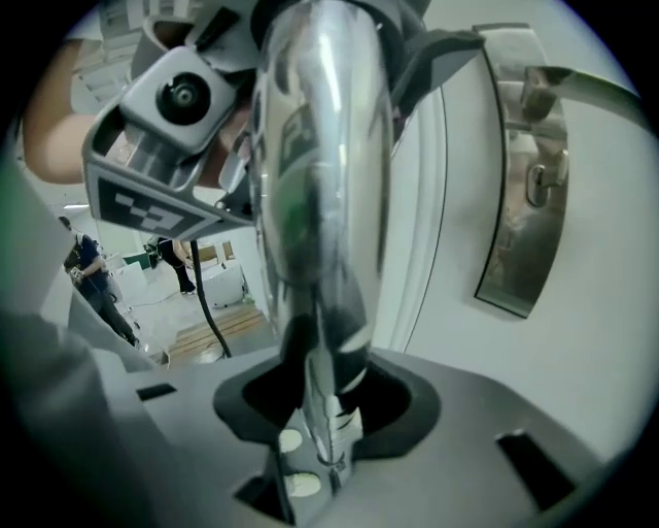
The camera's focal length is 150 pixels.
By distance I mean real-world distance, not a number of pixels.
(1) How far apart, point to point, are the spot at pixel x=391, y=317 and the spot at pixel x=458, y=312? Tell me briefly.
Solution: roughly 10.1cm
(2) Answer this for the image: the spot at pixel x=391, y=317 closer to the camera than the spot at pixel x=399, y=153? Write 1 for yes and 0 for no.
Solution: 0
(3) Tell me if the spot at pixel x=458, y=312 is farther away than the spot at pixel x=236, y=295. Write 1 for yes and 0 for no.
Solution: 0
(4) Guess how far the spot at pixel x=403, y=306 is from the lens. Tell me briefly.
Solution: Maybe 21.7cm.
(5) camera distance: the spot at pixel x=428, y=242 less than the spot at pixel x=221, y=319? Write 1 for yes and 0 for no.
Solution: 1
